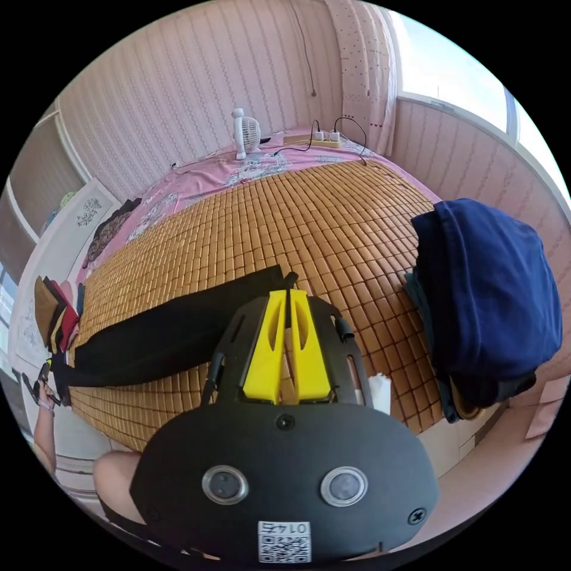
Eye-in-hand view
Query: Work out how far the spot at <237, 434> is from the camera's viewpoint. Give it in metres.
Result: About 0.039 m.
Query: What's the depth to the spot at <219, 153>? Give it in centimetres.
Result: About 113.5 cm.
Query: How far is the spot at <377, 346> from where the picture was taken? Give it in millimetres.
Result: About 251 mm.
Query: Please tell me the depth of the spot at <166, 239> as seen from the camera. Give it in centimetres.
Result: About 56.2 cm.
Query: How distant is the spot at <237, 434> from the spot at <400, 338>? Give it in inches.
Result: About 12.1 in.
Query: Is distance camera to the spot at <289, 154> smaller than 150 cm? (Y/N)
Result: Y.
